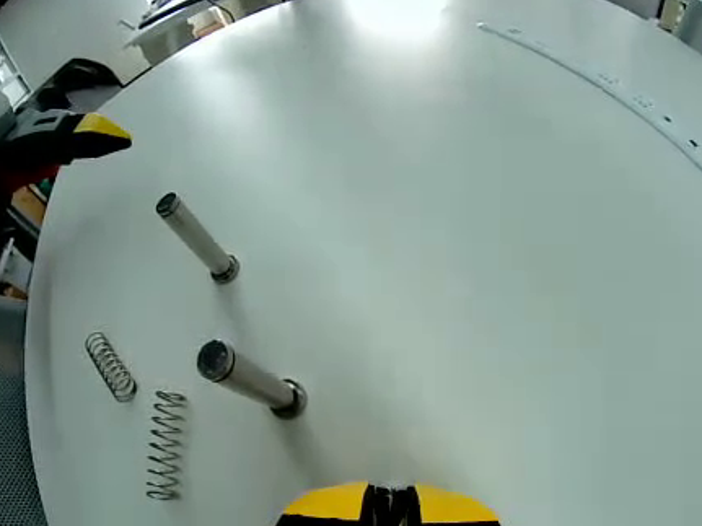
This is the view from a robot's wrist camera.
Q: Report the point-to-point distance between the spot at pixel (606,407) and the spot at pixel (333,359). Answer in m. Tell me briefly.
A: Just about 0.122 metres.
Q: dist the spot at pixel (233,83) to the spot at pixel (277,88), in m? Tell me briefly.
A: Looks like 0.077 metres.
Q: How far is the spot at pixel (333,359) from me, looking through this camera, in m? Tell me briefly.
A: It's roughly 0.143 metres from the lens.
Q: Please identify which of the spot at pixel (233,83) and the spot at pixel (411,192) is nearest the camera. Tell me briefly.
A: The nearer one is the spot at pixel (411,192).
